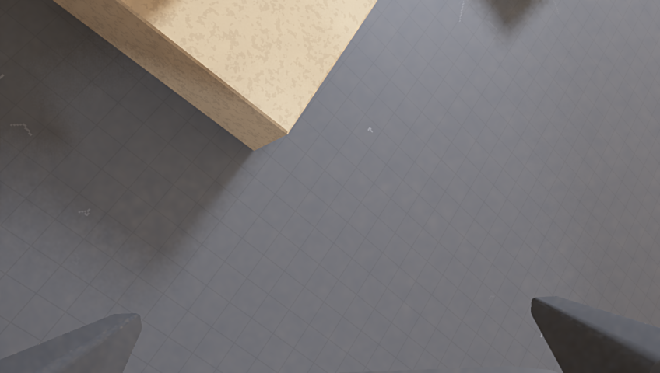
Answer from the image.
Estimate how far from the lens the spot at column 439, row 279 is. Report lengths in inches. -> Roughly 9.8 inches.
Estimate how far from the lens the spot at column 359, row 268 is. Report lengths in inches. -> Roughly 9.1 inches.
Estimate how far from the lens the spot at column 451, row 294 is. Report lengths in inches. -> Roughly 9.9 inches.
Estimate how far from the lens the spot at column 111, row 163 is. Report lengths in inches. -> Roughly 7.4 inches.
